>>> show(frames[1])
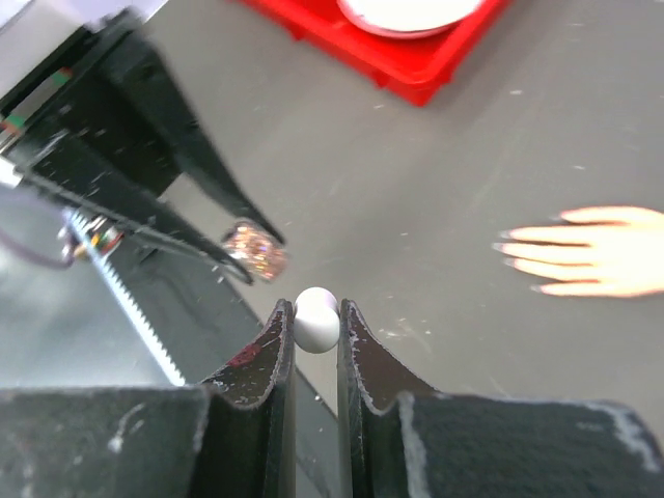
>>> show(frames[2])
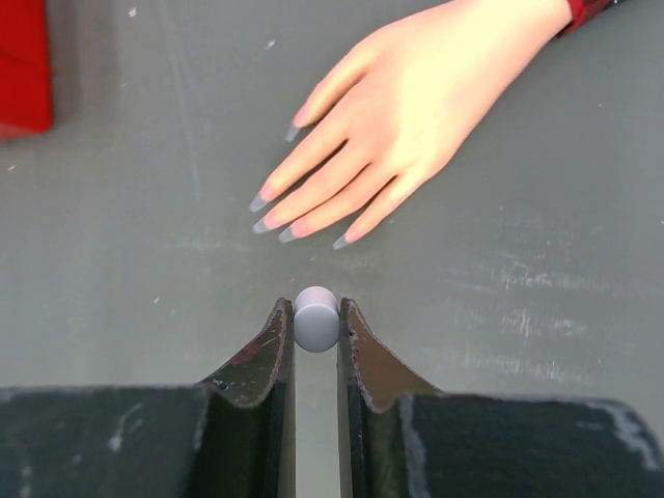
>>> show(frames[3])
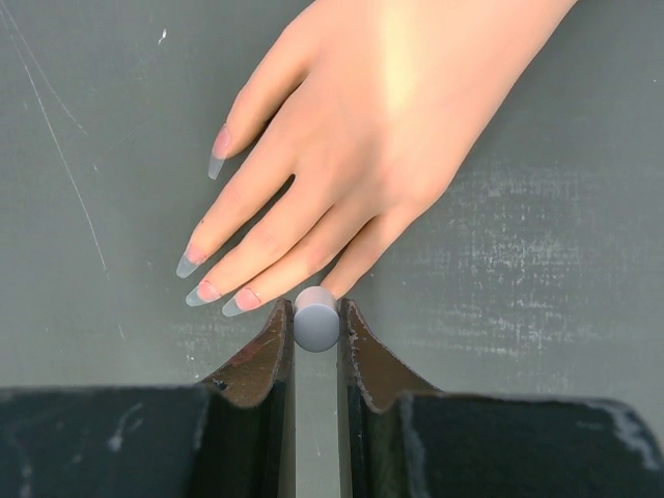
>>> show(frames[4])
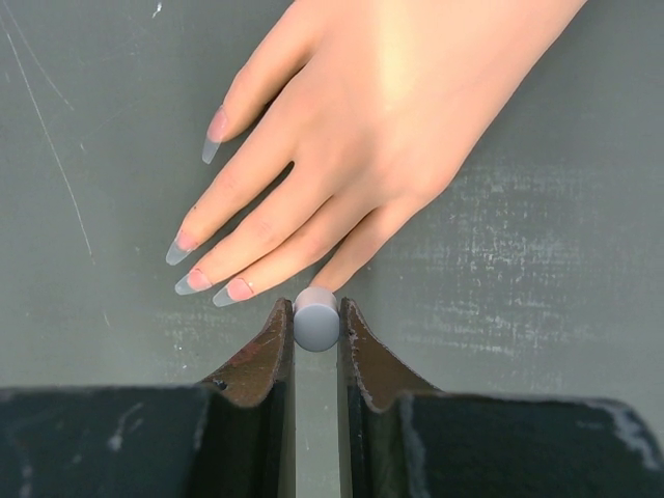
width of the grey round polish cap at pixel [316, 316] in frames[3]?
Roughly 14 mm.

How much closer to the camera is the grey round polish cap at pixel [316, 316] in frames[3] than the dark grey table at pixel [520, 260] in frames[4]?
44 mm.

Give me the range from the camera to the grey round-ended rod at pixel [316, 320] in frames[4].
Roughly 126 mm.

